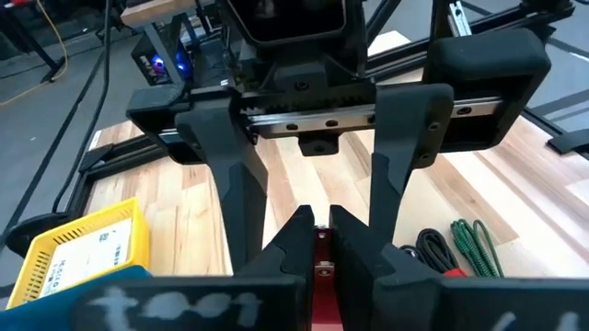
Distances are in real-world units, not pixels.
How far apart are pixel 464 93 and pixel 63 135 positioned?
3242 mm

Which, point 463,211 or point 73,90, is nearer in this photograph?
point 463,211

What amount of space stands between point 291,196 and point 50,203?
2.214 meters

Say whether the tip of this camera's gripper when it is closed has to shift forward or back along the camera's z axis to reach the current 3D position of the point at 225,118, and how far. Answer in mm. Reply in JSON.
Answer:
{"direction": "forward", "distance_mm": 21}

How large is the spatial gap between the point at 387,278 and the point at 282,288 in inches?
1.26

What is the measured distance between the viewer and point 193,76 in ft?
7.559

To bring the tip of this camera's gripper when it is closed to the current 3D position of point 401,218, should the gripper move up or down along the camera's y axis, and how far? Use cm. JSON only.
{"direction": "down", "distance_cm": 4.4}

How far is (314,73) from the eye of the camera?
5.19 inches

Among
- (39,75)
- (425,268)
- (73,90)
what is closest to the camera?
(425,268)

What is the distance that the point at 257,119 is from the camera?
0.151m

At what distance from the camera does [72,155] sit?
2.302 metres

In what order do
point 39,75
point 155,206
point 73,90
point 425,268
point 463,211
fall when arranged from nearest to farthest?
point 425,268 → point 463,211 → point 155,206 → point 73,90 → point 39,75

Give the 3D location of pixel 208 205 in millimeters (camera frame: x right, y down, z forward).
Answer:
(-137, 58, 465)

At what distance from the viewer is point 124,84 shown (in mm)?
2983

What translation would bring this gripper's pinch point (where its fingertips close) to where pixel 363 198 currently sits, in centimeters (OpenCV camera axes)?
(8.3, 2.2, 30.2)

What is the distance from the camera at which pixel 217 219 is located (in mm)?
442

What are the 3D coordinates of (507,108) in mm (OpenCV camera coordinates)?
(93, -26, 129)

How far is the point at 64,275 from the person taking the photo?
1.259 ft

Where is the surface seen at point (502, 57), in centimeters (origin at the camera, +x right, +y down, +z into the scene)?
(7.7, -4.2, 11.1)

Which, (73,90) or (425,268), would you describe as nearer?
(425,268)

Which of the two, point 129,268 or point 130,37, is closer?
point 129,268

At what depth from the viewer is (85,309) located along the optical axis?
0.035m

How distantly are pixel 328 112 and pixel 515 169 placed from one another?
14.37 inches

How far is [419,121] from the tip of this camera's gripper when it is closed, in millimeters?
55

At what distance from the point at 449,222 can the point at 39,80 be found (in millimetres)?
4741

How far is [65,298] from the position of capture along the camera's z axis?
0.335 m

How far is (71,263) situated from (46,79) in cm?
431.2
